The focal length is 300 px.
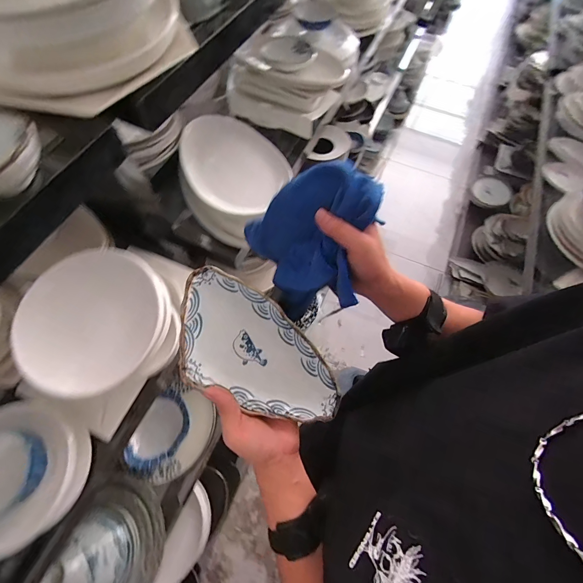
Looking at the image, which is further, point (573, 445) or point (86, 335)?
point (86, 335)

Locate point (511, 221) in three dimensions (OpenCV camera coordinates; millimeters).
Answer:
(1145, -367, 1554)

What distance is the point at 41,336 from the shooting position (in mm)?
475

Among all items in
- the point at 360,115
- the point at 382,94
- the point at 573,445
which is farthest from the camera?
the point at 382,94

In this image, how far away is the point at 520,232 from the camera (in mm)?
1543

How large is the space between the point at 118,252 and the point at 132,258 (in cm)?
2.8

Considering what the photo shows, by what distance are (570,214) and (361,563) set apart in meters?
1.373

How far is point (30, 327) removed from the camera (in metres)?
0.474

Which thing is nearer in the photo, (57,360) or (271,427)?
(271,427)

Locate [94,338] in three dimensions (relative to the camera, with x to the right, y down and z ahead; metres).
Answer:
(-0.328, 0.078, 0.496)

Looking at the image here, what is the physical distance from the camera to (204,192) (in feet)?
2.267

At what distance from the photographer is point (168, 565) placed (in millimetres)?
909

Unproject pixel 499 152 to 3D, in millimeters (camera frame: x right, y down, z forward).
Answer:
(1328, -888, 1906)

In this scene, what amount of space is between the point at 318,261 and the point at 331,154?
881mm

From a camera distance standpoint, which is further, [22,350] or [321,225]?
[22,350]

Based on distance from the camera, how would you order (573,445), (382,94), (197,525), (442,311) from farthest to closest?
(382,94) > (197,525) > (442,311) > (573,445)

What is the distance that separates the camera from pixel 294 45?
837 millimetres

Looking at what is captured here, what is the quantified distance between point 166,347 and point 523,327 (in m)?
0.495

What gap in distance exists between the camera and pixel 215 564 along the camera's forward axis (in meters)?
1.193

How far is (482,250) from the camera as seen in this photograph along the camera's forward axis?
5.540 feet

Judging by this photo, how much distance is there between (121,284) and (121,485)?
0.562 meters

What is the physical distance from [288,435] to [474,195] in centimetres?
197.4

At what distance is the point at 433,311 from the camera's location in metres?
0.384
